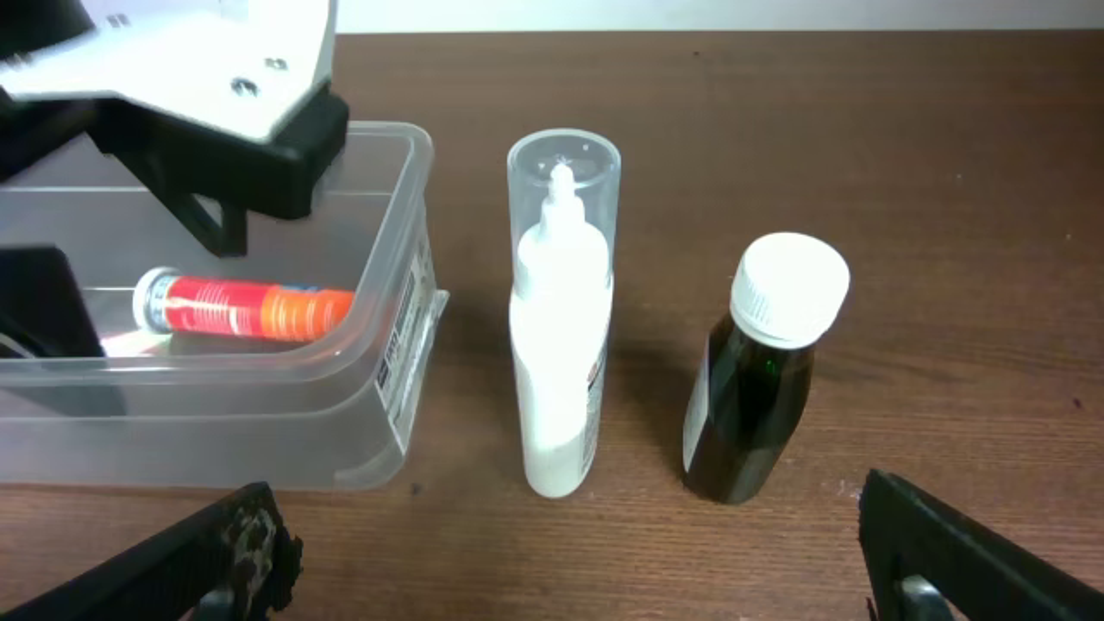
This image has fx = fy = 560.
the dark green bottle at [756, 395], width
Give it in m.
0.034

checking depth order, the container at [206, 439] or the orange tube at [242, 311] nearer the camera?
container

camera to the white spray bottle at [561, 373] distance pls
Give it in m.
0.169

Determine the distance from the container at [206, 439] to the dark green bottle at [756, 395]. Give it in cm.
18.2

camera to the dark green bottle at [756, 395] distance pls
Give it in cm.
17.7

